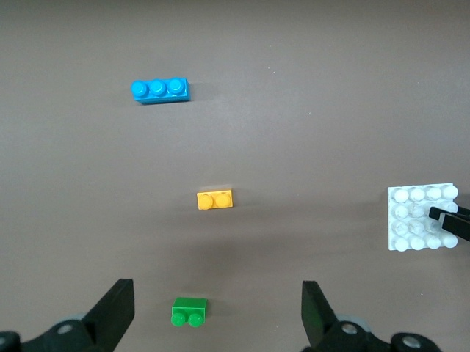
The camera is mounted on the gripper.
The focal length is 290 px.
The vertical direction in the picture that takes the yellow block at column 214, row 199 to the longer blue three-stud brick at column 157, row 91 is up.
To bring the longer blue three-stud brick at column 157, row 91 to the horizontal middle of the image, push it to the right.
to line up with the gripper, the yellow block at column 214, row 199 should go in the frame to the right.
